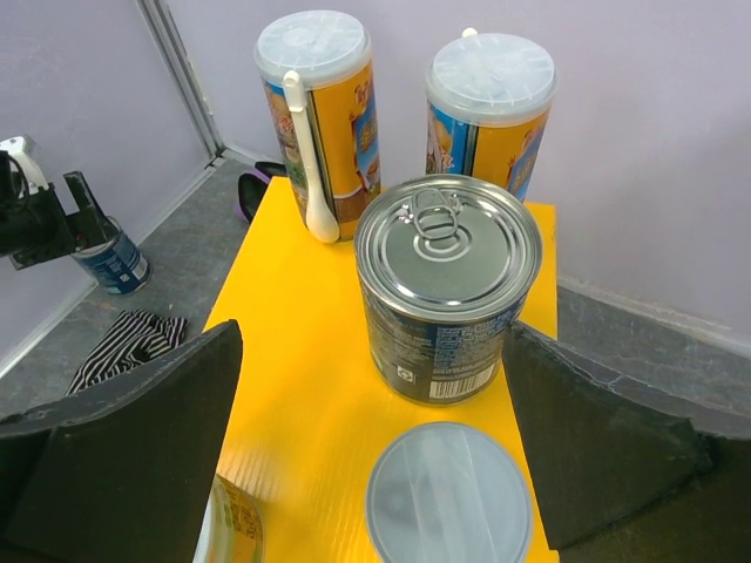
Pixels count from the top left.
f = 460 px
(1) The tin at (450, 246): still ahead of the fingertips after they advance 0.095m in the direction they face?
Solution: no
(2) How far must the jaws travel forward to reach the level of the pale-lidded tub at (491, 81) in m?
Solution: 0.134
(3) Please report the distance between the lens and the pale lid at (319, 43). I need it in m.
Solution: 0.250
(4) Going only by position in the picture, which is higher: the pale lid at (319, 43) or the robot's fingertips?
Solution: the pale lid at (319, 43)
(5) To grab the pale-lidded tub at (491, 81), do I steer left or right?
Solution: right
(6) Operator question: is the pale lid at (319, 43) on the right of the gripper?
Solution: no
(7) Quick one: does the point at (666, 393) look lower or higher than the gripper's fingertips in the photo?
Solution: lower
